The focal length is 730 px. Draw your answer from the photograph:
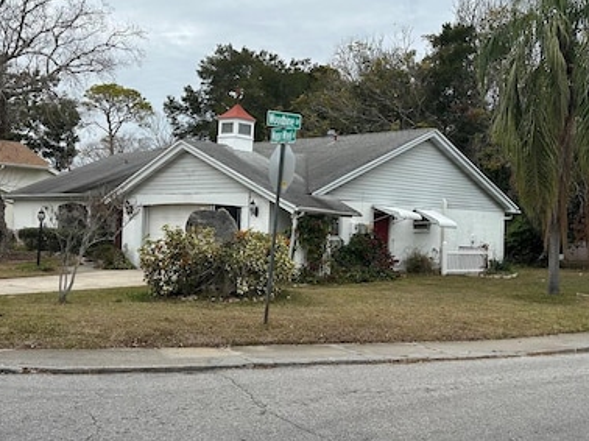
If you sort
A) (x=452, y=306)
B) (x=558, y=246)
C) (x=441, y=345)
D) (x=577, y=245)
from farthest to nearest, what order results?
1. (x=577, y=245)
2. (x=558, y=246)
3. (x=452, y=306)
4. (x=441, y=345)

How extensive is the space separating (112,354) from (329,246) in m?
12.2

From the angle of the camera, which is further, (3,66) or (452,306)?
(3,66)

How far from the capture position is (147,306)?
13.2 m

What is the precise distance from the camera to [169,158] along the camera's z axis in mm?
22719

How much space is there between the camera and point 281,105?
5371cm

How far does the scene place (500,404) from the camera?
7.16 meters

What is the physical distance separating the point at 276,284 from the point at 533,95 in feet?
25.7

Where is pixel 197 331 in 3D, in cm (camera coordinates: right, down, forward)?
(-141, 160, 1066)

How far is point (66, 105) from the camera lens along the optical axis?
3055cm

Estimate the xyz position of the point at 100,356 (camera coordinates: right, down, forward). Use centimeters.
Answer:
(-240, 167, 913)

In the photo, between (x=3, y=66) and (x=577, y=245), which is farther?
(x=577, y=245)

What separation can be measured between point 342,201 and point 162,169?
5.84 metres

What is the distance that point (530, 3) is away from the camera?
17.4m

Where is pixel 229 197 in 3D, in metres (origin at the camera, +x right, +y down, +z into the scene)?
(-1.90, -0.69, 21.39)

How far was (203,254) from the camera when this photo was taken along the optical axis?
14409 mm

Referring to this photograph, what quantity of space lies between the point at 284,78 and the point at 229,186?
114 ft

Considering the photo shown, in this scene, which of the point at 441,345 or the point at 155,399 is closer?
the point at 155,399

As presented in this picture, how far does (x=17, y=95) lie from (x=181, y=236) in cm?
1616

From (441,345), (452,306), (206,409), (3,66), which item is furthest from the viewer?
(3,66)

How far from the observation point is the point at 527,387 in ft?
26.5

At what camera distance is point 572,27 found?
17.4 m

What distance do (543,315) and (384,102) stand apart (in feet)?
90.9
